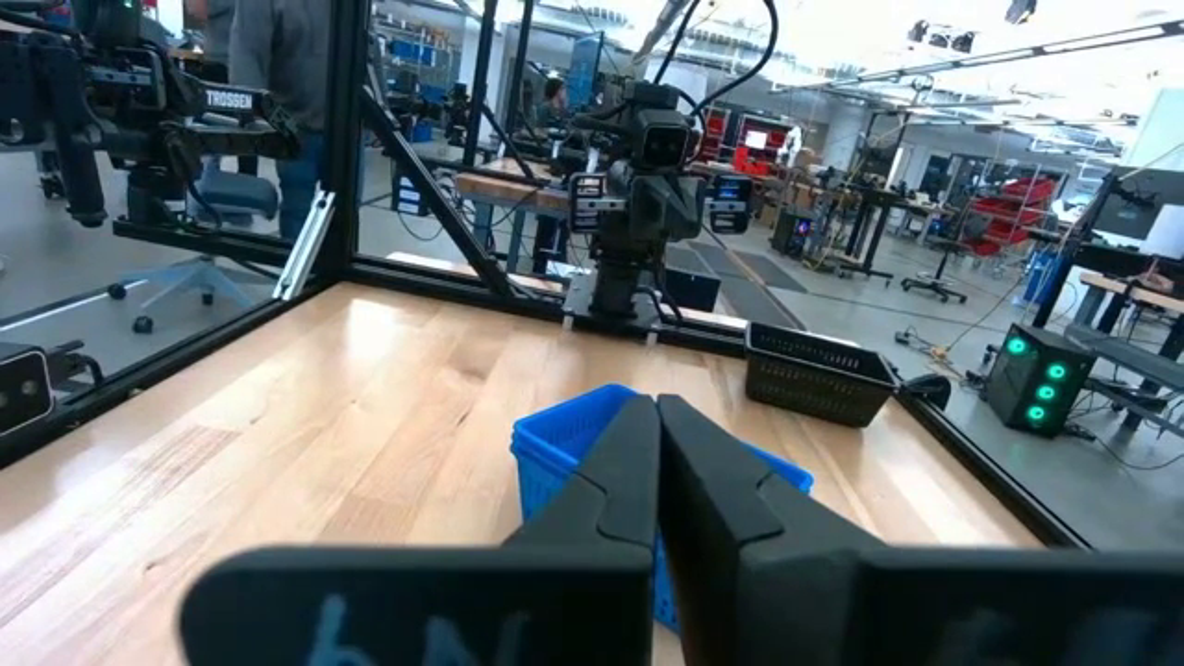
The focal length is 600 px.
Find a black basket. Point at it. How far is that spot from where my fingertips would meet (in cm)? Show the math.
Where the fingertips would meet: at (648, 430), depth: about 10.9 cm
Black basket: at (816, 376), depth: about 63.2 cm
Ahead = object depth - fingertip depth = 63.2 - 10.9 = 52.3 cm
Right of the fingertips: about 23.0 cm
Down from the fingertips: about 3.2 cm
Total distance = sqrt(ahead^2 + right^2 + down^2) = sqrt(52.3^2 + 23.0^2 + 3.2^2) = 57.2 cm
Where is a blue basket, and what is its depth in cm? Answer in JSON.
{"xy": [574, 433], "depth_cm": 39.7}
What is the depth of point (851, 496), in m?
0.493
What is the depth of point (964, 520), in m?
0.489
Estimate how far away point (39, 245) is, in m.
2.765
